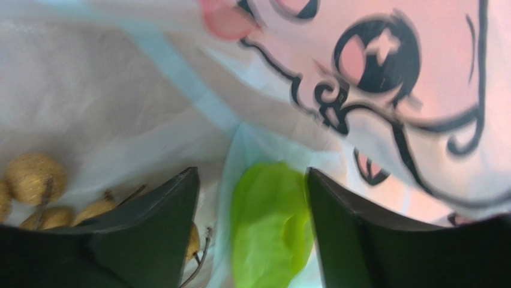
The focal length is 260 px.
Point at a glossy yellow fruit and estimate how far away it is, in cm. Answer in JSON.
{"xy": [34, 167], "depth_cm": 11.0}
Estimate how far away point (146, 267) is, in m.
0.079
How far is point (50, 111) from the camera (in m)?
0.108
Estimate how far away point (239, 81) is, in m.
0.142
